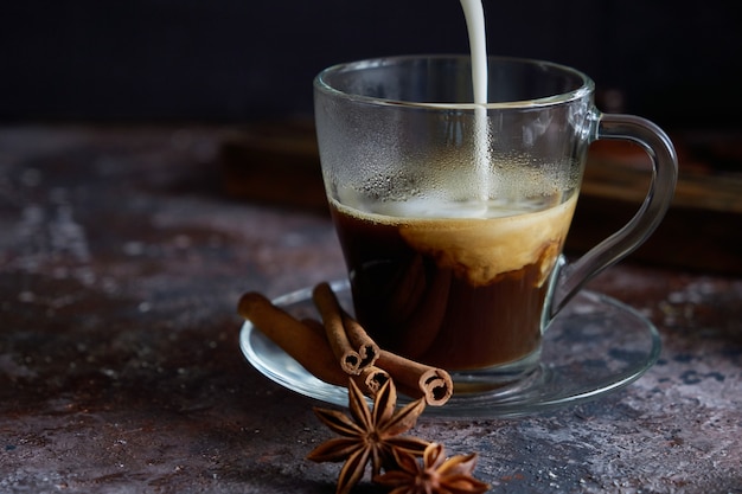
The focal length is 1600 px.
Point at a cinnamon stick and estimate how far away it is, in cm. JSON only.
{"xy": [304, 344], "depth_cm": 50.4}
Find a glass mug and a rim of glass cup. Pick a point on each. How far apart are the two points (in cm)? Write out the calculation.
Glass mug: pixel (467, 201), depth: about 48.2 cm
Rim of glass cup: pixel (437, 104), depth: about 46.8 cm
Offset in the image plane: about 3.0 cm
Depth offset = 48.2 - 46.8 = 1.4 cm
Straight-line distance = sqrt(offset in the image plane^2 + depth offset^2) = sqrt(3.0^2 + 1.4^2) = 3.3 cm
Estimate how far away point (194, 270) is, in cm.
63.3
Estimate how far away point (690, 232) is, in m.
0.633
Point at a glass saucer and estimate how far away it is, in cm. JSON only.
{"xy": [560, 377], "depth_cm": 50.6}
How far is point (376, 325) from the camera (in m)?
0.512
